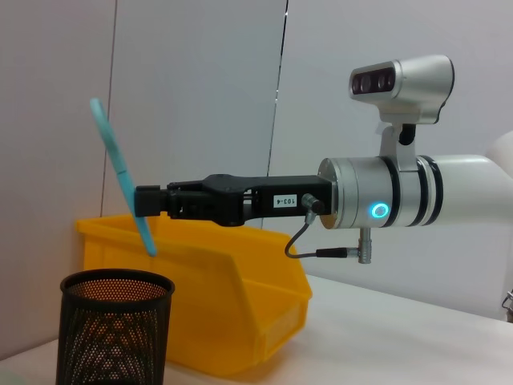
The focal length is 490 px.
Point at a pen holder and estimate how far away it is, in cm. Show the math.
Pixel: (116, 326)
Opposite edges: (60, 325), (168, 330)
Apparent span = √((168 - 60)² + (330 - 325)²) = 108 px
Actual span ≈ 7.6 cm
Depth = focal length · actual span / apparent span = 490 · 7.6 / 108 = 34.5 cm
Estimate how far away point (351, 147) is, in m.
0.84
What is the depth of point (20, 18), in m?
0.42
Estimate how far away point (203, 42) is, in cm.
66.4
